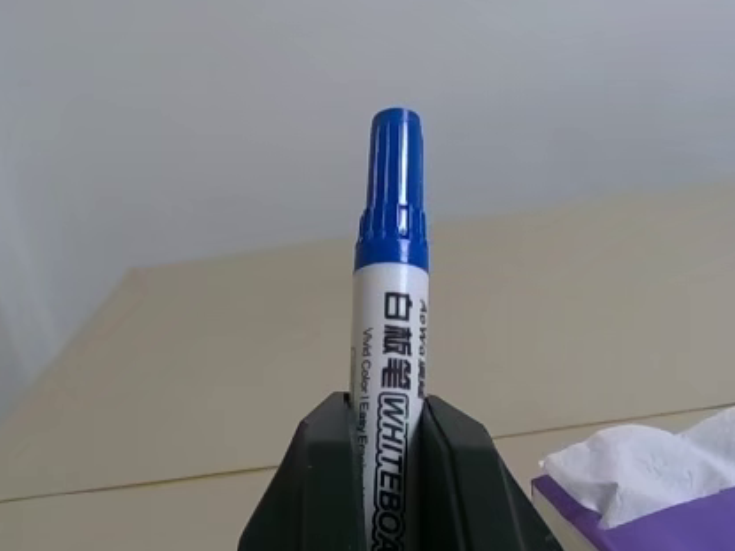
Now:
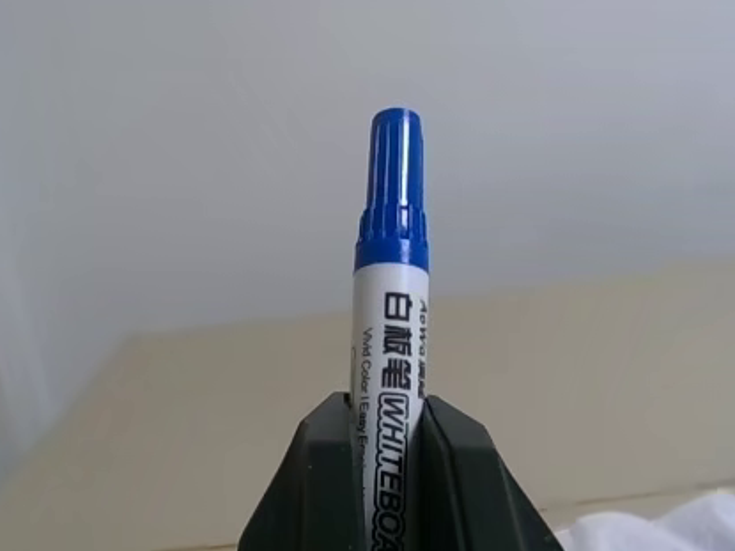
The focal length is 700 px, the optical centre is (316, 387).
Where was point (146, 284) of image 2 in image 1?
[147, 218]
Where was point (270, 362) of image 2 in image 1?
[276, 293]
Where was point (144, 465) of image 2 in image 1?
[147, 398]
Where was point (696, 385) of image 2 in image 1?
[724, 302]
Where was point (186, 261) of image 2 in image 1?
[188, 193]
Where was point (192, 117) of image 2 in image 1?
[187, 37]
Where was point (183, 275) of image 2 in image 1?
[185, 208]
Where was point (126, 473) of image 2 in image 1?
[130, 408]
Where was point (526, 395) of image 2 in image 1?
[543, 318]
